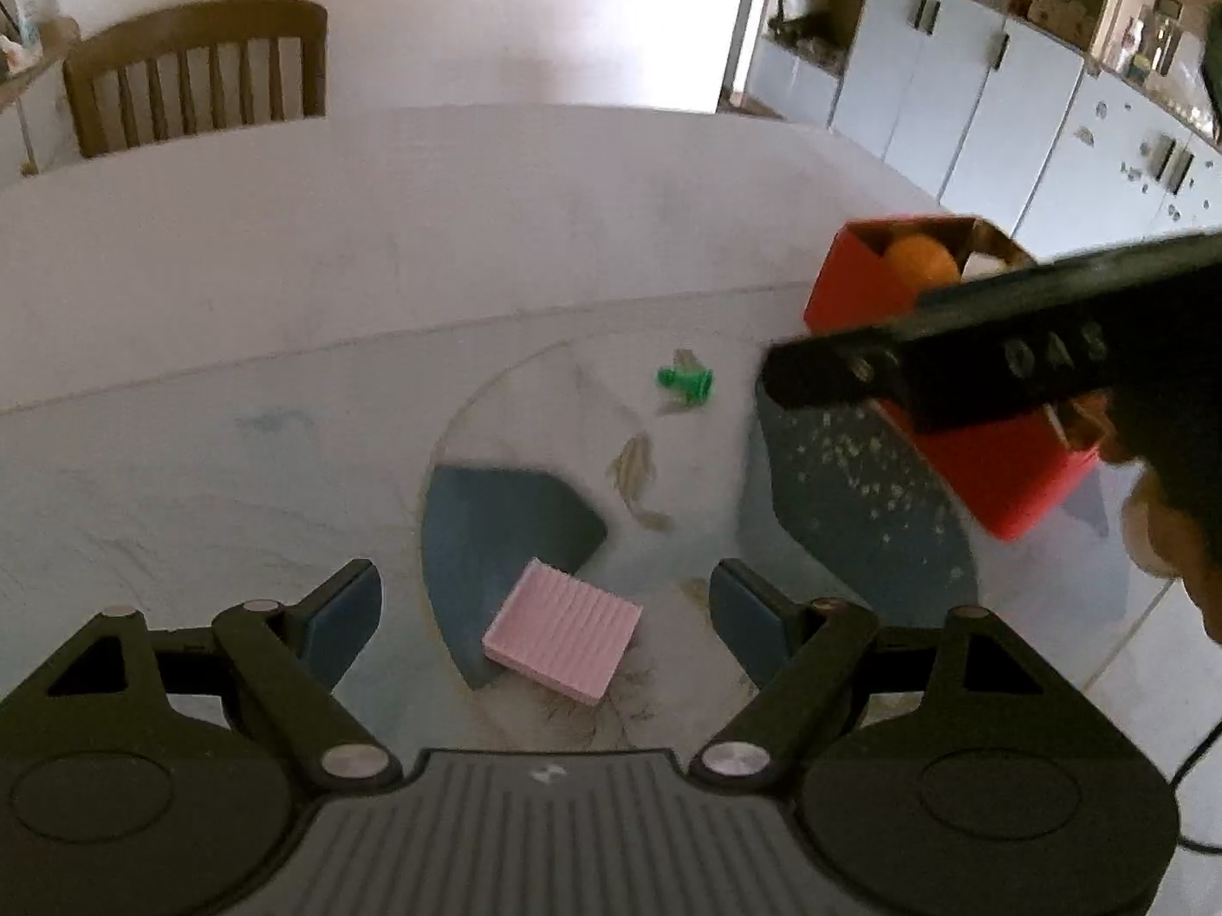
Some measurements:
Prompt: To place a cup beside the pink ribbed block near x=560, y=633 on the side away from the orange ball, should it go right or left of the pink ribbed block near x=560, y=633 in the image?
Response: Left

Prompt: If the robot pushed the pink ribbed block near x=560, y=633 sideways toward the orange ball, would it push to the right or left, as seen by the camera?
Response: Right

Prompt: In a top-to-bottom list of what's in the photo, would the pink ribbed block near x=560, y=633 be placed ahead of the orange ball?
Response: No

